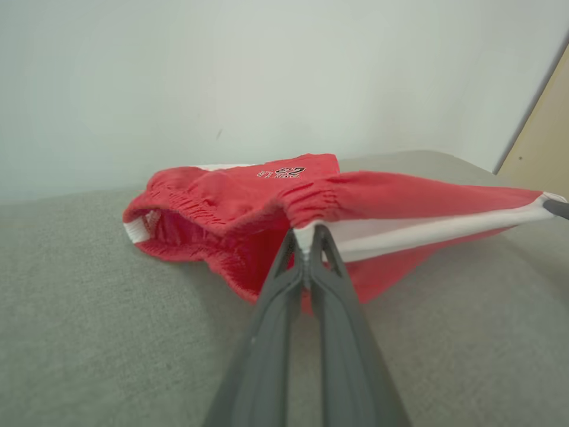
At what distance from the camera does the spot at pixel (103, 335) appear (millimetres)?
About 170 millimetres from the camera.

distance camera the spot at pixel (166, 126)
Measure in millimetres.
Close to 461 millimetres.

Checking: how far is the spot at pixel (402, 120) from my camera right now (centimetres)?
It's roughly 73.0 centimetres from the lens.

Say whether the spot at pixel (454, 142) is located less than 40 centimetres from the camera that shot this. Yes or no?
No

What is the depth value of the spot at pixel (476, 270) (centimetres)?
The spot at pixel (476, 270) sits about 27.0 centimetres away.

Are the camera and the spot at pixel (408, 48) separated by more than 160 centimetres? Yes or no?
No

